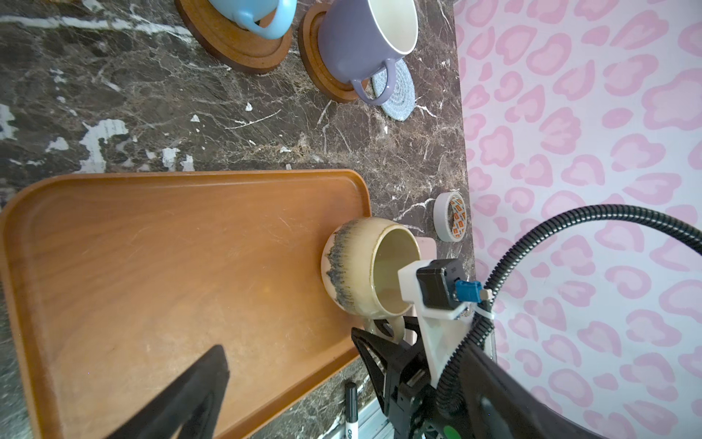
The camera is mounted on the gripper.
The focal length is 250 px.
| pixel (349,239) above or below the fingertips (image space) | above |
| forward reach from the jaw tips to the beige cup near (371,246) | 0.136 m |
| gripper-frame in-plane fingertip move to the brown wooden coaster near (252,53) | left by 0.085 m, up by 0.115 m |
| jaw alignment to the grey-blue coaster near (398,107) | right by 0.098 m, up by 0.060 m |
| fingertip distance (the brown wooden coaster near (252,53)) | 0.266 m |
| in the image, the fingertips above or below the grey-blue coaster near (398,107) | below |
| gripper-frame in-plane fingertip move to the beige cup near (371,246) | right by 0.030 m, down by 0.038 m |
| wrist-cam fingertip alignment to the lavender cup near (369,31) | right by 0.031 m, up by 0.134 m |
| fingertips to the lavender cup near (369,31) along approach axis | 0.233 m |
